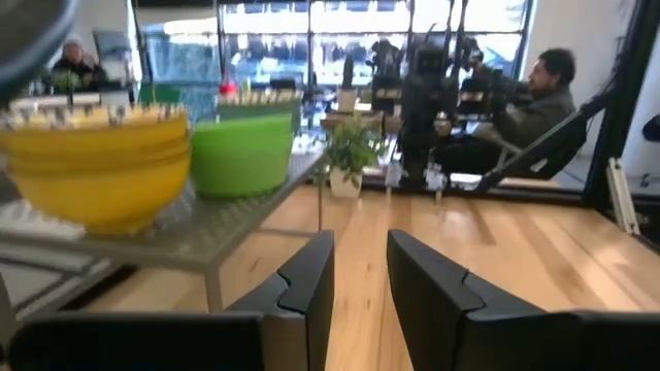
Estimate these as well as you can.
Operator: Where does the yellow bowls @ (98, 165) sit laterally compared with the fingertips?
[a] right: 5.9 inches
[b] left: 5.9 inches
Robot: b
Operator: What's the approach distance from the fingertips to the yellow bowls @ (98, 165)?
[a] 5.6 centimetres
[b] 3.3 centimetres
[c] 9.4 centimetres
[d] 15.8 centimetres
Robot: c
